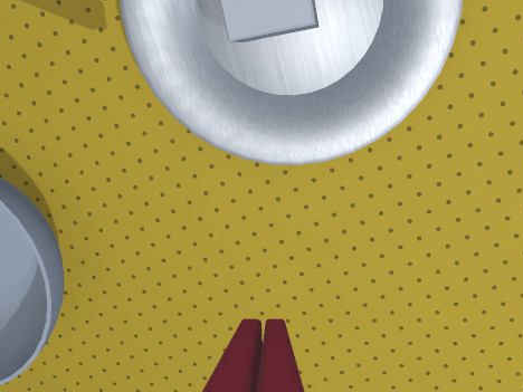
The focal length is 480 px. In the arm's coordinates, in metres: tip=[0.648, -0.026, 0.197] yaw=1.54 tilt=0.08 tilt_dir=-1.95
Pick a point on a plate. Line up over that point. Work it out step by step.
Plate: at (295, 73)
Going straight down, the gripper lands at: (312, 148)
Offset right in the image ~ -0.012 m
Offset up in the image ~ 0.050 m
Image right, in the arm's axes = (cos(yaw), sin(yaw)) = (cos(1.54), sin(1.54)) = (0.031, 1.000)
Image up, in the arm's axes = (-sin(yaw), cos(yaw)) = (-1.000, 0.031)
Move = offset right * image right + offset up * image up = -0.012 * (0.031, 1.000) + 0.050 * (-1.000, 0.031) = (-0.050, -0.010) m
New position = tip + move = (0.648, -0.026) + (-0.050, -0.010) = (0.598, -0.036) m
Distance to move = sqrt((-0.050)**2 + (-0.010)**2) = 0.051 m
Lined up before the move (within 0.02 m)? 0.051 >= 0.02, so no
